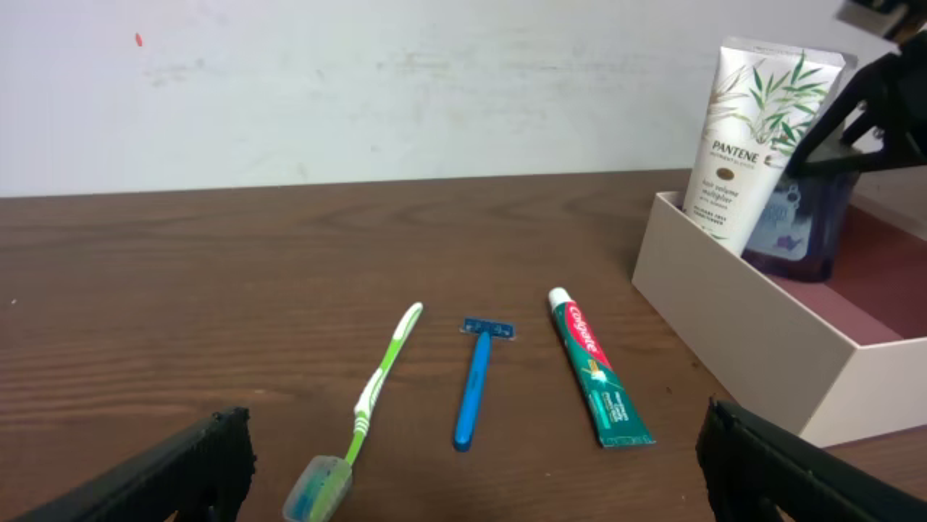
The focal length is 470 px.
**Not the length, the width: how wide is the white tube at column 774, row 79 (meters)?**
0.060

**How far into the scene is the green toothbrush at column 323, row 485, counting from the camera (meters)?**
0.246

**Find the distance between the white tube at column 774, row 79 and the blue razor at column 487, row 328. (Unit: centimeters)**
25.4

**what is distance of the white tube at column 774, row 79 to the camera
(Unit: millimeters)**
292

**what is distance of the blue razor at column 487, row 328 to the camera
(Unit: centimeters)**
36.5

